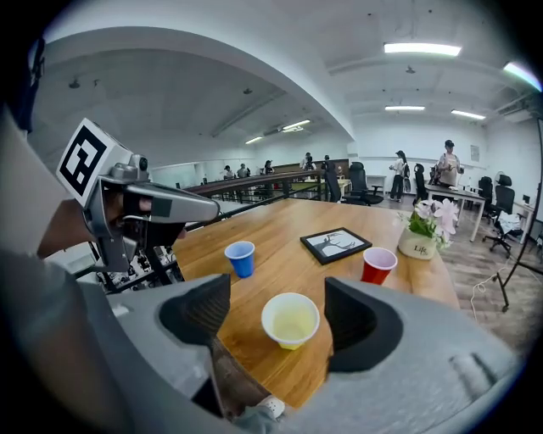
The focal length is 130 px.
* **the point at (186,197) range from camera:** 12 cm
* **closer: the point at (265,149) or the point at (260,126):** the point at (260,126)
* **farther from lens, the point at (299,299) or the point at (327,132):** the point at (327,132)
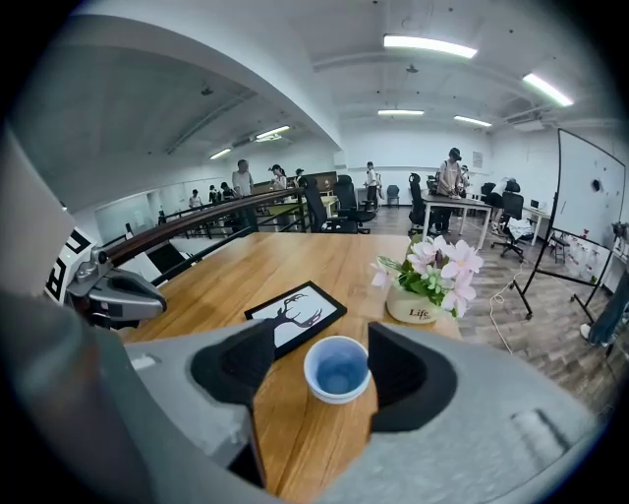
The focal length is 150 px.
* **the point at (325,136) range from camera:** 306 cm
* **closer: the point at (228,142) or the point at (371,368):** the point at (371,368)
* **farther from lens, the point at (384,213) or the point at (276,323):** the point at (384,213)
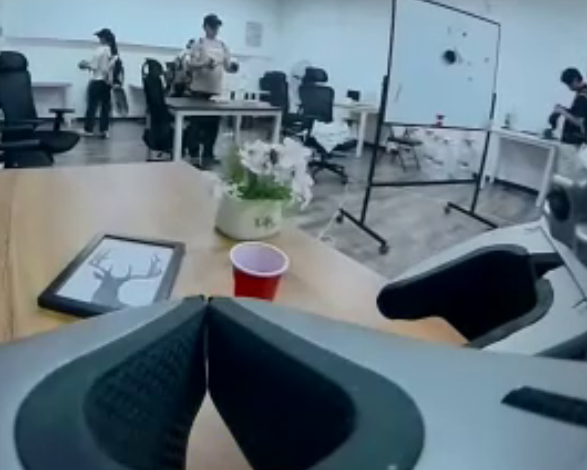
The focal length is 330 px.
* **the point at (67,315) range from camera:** 35 cm
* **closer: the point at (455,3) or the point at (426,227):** the point at (426,227)
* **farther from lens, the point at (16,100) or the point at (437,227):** the point at (437,227)
